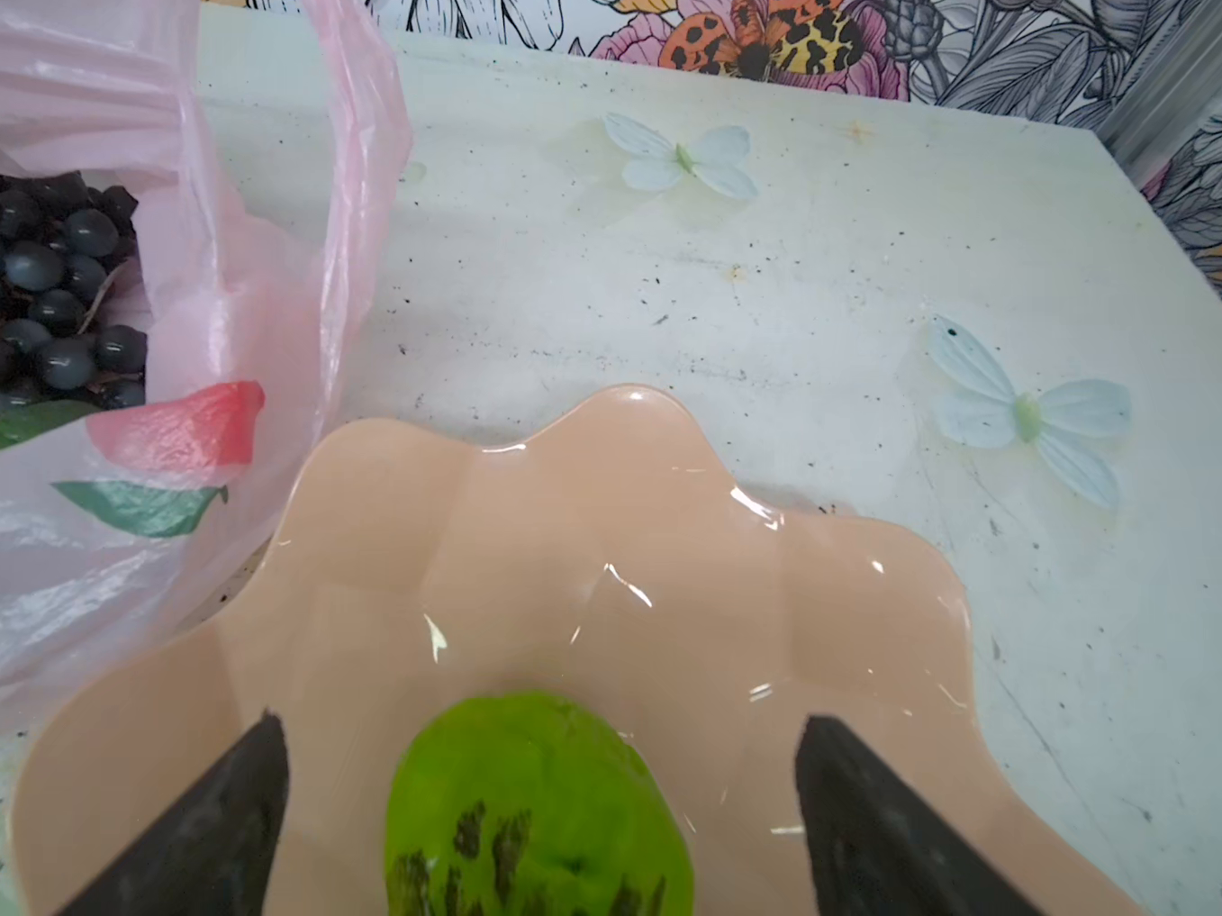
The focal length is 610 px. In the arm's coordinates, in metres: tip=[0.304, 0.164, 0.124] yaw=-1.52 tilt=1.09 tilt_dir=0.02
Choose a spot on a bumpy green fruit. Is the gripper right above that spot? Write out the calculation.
Bumpy green fruit: at (594, 842)
Going straight down, the gripper lands at: (531, 784)
Offset right in the picture: about 0.014 m
Offset up in the picture: about -0.011 m
Picture right, in the arm's axes = (cos(yaw), sin(yaw)) = (cos(-1.52), sin(-1.52)) = (0.051, -0.999)
Picture up, in the arm's axes = (-sin(yaw), cos(yaw)) = (0.999, 0.051)
Move = offset right * picture right + offset up * picture up = 0.014 * (0.051, -0.999) + (-0.011) * (0.999, 0.051) = (-0.010, -0.015) m
Target = tip + move = (0.304, 0.164) + (-0.010, -0.015) = (0.294, 0.149) m
Length of the move = sqrt((-0.010)^2 + (-0.015)^2) = 0.018 m
Lined up (within 0.02 m)? 0.018 < 0.02, so yes
